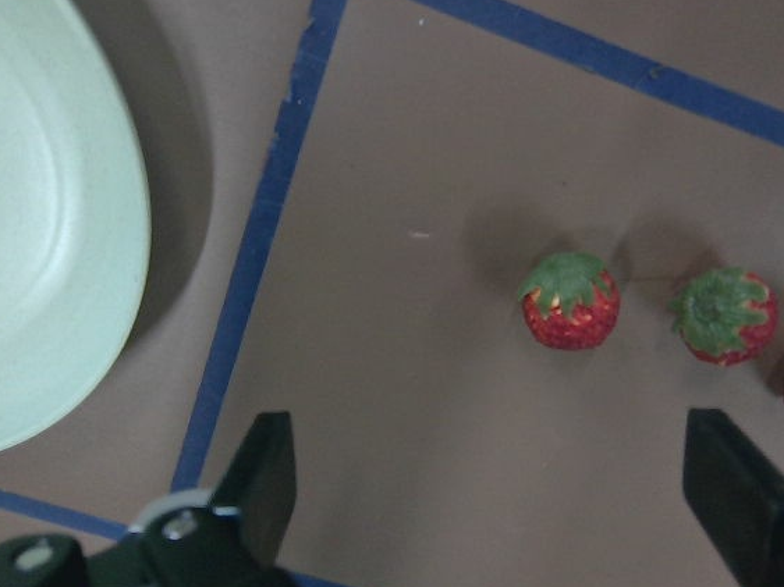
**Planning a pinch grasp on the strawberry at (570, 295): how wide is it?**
The strawberry at (570, 295) measures 3.0 centimeters across.

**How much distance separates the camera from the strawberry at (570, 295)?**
The strawberry at (570, 295) has a depth from the camera of 20.0 centimeters.

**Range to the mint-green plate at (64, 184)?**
In this image, the depth of the mint-green plate at (64, 184) is roughly 20.1 centimeters.

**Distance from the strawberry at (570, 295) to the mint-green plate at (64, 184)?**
Measured in 3D, the distance from the mint-green plate at (64, 184) to the strawberry at (570, 295) is 16.0 centimeters.

